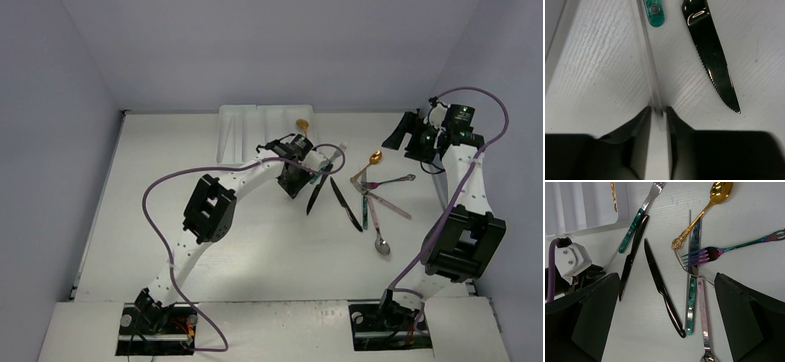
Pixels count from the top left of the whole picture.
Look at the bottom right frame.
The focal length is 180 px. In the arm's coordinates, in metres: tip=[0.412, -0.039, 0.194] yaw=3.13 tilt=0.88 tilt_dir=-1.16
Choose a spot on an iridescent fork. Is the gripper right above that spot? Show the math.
Iridescent fork: pixel (713, 253)
Going straight down, the gripper lands at: (715, 255)
Offset right in the image ≈ -0.003 m
Offset up in the image ≈ 0.004 m
Image right, in the arm's axes = (cos(yaw), sin(yaw)) = (cos(3.13), sin(3.13)) = (-1.000, 0.012)
Image up, in the arm's axes = (-sin(yaw), cos(yaw)) = (-0.012, -1.000)
Move = offset right × image right + offset up × image up = -0.003 × (-1.000, 0.012) + 0.004 × (-0.012, -1.000) = (0.003, -0.004) m
New position = tip + move = (0.412, -0.039) + (0.003, -0.004) = (0.415, -0.043) m
Length of the move = √(0.003² + (-0.004)²) = 0.005 m
Lined up (within 0.02 m)? 0.005 < 0.02, so yes
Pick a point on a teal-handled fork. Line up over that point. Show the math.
Teal-handled fork: pixel (641, 212)
Going straight down, the gripper lands at: (715, 255)
Offset right in the image ≈ -0.151 m
Offset up in the image ≈ 0.086 m
Image right, in the arm's axes = (cos(yaw), sin(yaw)) = (cos(3.13), sin(3.13)) = (-1.000, 0.012)
Image up, in the arm's axes = (-sin(yaw), cos(yaw)) = (-0.012, -1.000)
Move = offset right × image right + offset up × image up = -0.151 × (-1.000, 0.012) + 0.086 × (-0.012, -1.000) = (0.150, -0.088) m
New position = tip + move = (0.412, -0.039) + (0.150, -0.088) = (0.562, -0.127) m
Length of the move = √(0.150² + (-0.088)²) = 0.174 m
Lined up before the move (within 0.02 m)? 0.174 ≥ 0.02, so no
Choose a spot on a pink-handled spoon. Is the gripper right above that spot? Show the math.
Pink-handled spoon: pixel (702, 312)
Going straight down, the gripper lands at: (715, 255)
Offset right in the image ≈ -0.023 m
Offset up in the image ≈ -0.107 m
Image right, in the arm's axes = (cos(yaw), sin(yaw)) = (cos(3.13), sin(3.13)) = (-1.000, 0.012)
Image up, in the arm's axes = (-sin(yaw), cos(yaw)) = (-0.012, -1.000)
Move = offset right × image right + offset up × image up = -0.023 × (-1.000, 0.012) + (-0.107) × (-0.012, -1.000) = (0.024, 0.107) m
New position = tip + move = (0.412, -0.039) + (0.024, 0.107) = (0.436, 0.068) m
Length of the move = √(0.024² + 0.107²) = 0.110 m
Lined up (within 0.02 m)? 0.110 ≥ 0.02, so no
